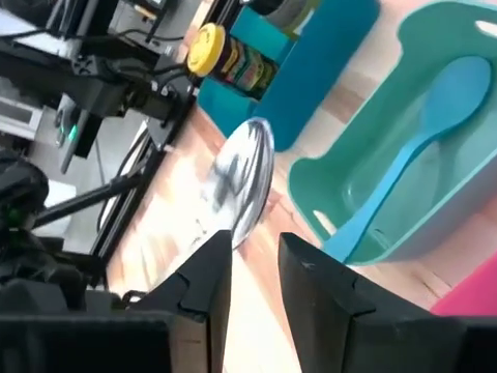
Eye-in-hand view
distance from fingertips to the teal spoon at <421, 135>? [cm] 16.8
